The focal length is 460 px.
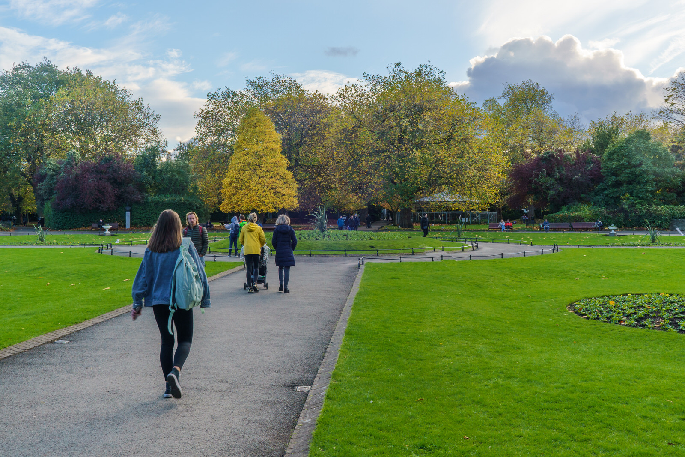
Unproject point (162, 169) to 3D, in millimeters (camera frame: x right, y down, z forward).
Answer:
(-18476, -6034, 47594)

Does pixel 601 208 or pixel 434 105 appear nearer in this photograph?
pixel 434 105

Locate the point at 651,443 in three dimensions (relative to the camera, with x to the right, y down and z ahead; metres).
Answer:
(2.36, 1.64, 3.53)

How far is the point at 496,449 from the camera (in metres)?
3.43

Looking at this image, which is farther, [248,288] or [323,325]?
[248,288]

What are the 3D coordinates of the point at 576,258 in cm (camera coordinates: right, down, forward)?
(865, 111, 1714)

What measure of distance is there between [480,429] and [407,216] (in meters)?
32.8

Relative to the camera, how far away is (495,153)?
110 ft

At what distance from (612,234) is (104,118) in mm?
45898

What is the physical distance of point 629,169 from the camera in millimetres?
41125

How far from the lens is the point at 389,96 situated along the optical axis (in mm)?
33812

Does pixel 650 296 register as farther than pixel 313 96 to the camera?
No

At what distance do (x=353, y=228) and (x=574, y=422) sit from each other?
31.0 meters

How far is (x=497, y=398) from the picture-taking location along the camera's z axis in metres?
4.39

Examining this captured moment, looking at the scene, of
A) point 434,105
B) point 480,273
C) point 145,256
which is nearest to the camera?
point 145,256

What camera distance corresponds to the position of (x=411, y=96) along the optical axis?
33.8m

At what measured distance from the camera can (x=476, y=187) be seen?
107 ft

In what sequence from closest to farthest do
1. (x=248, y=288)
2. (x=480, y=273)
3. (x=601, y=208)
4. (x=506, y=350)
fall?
(x=506, y=350)
(x=248, y=288)
(x=480, y=273)
(x=601, y=208)

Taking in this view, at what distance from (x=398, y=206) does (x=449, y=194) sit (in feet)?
15.8

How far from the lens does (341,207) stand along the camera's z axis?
46531 mm

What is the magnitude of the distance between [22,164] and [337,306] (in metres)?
52.4

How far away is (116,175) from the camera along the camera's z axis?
140 feet

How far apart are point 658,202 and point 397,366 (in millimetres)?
44381
